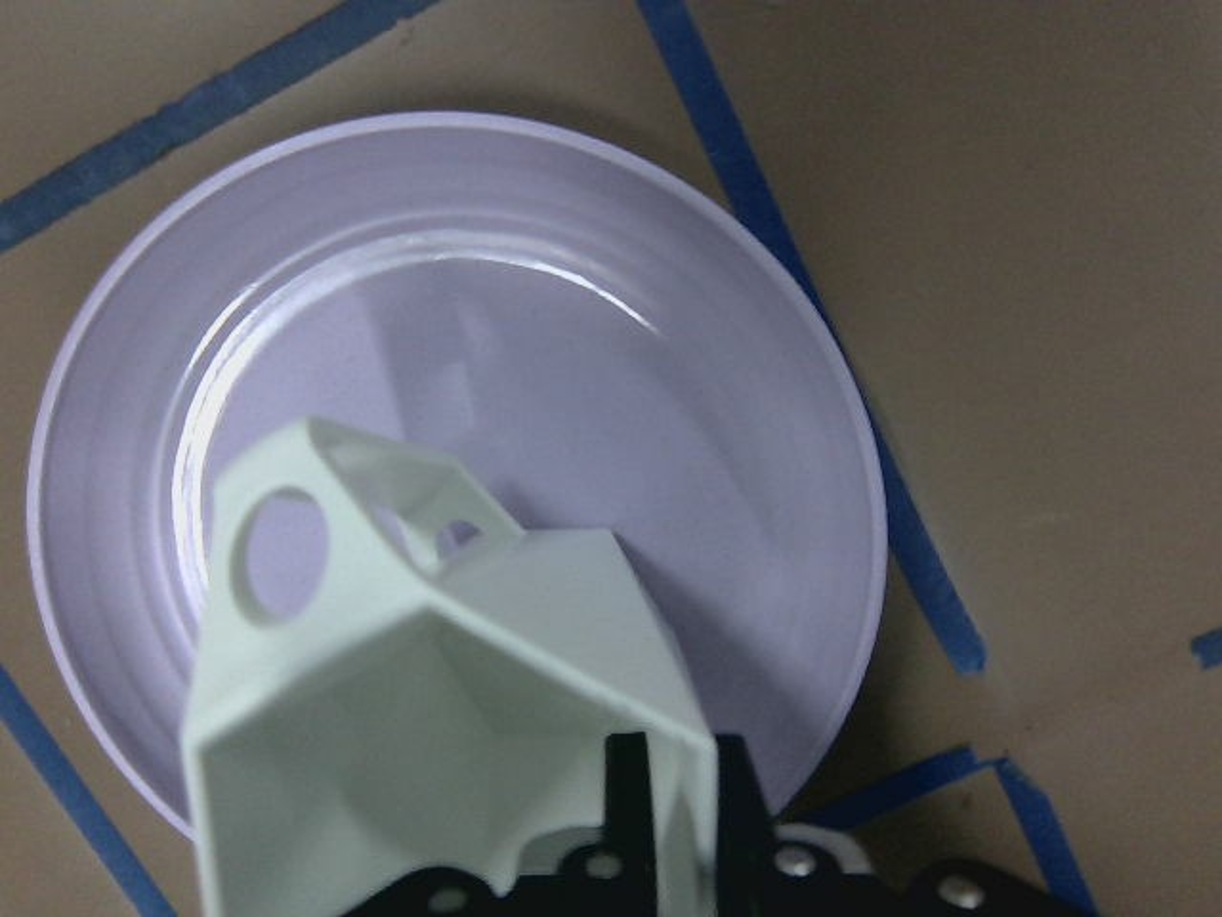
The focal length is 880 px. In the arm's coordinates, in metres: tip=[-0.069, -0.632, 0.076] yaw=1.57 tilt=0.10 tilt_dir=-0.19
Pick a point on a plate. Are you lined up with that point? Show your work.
Plate: at (493, 291)
Where the gripper would land: (684, 779)
Gap right in the image ≈ -0.043 m
Gap up in the image ≈ 0.087 m
Image right, in the arm's axes = (cos(yaw), sin(yaw)) = (cos(1.57), sin(1.57)) = (0.001, 1.000)
Image up, in the arm's axes = (-sin(yaw), cos(yaw)) = (-1.000, 0.001)
Move = gap right × image right + gap up × image up = -0.043 × (0.001, 1.000) + 0.087 × (-1.000, 0.001) = (-0.087, -0.043) m
Goal = tip + move = (-0.069, -0.632) + (-0.087, -0.043) = (-0.156, -0.675) m
Length of the move = √((-0.087)² + (-0.043)²) = 0.097 m
Lined up (within 0.02 m)? 0.097 ≥ 0.02, so no
